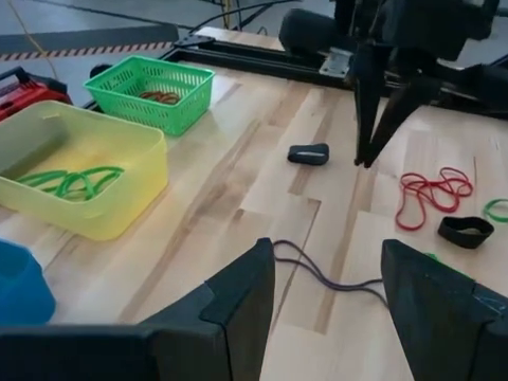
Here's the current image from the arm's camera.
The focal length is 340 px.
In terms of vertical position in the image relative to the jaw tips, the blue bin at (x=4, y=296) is further down.
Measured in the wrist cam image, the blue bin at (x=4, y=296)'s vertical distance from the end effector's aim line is 9.4cm down.
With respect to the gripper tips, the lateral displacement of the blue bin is 21.6cm to the left.
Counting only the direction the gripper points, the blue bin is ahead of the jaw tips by 10.2cm.
